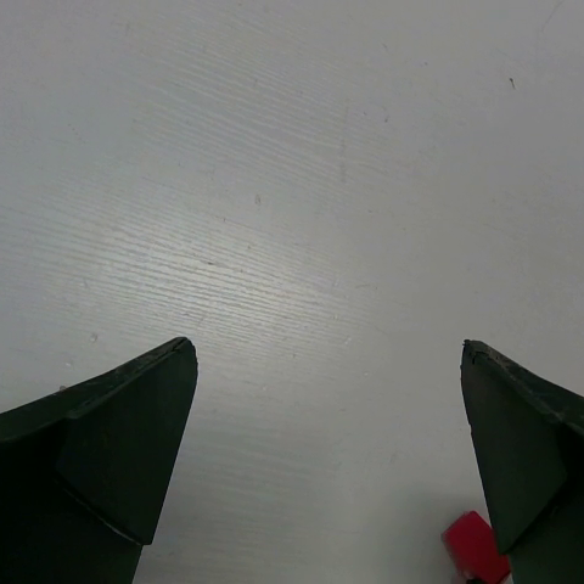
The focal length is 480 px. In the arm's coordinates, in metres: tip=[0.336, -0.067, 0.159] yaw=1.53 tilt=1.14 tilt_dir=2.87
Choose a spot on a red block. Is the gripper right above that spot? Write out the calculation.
Red block: at (470, 544)
Spot straight below the gripper: (223, 370)
Offset right in the image ≈ 0.166 m
Offset up in the image ≈ -0.111 m
Image right, in the arm's axes = (cos(yaw), sin(yaw)) = (cos(1.53), sin(1.53)) = (0.041, 0.999)
Image up, in the arm's axes = (-sin(yaw), cos(yaw)) = (-0.999, 0.041)
Move = offset right · image right + offset up · image up = 0.166 · (0.041, 0.999) + (-0.111) · (-0.999, 0.041) = (0.118, 0.161) m
Goal = tip + move = (0.336, -0.067) + (0.118, 0.161) = (0.454, 0.094) m
Distance to move = √(0.118² + 0.161²) = 0.200 m
Lined up (within 0.02 m)? 0.200 ≥ 0.02, so no
